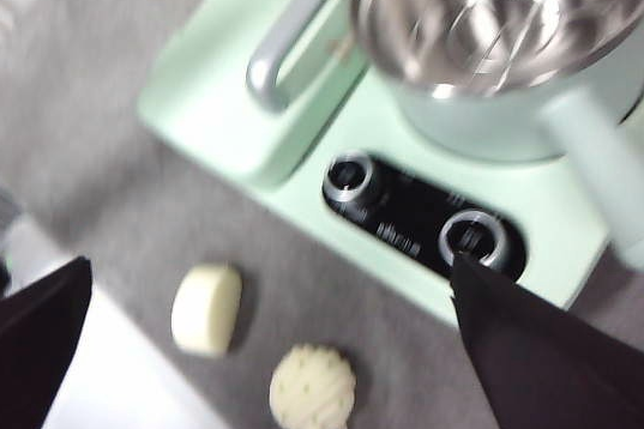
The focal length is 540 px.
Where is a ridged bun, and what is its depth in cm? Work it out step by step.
Position in the image: (312, 387)
Edge pixels: (270, 388), (355, 388)
Apparent size = 355 − 270 = 85 px
Physical size ≈ 5.6 cm
Distance = focal length × physical size ÷ apparent size = 540 × 5.6 ÷ 85 = 35.6 cm
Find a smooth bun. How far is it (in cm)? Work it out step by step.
Position in the image: (208, 308)
Edge pixels: (195, 353), (216, 263)
Apparent size = √((216 − 195)² + (353 − 263)²) = 92 px
Physical size ≈ 6.6 cm
Distance = focal length × physical size ÷ apparent size = 540 × 6.6 ÷ 92 = 38.7 cm
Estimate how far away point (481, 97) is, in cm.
25.4
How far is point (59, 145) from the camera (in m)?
0.622
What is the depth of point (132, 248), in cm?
49.8
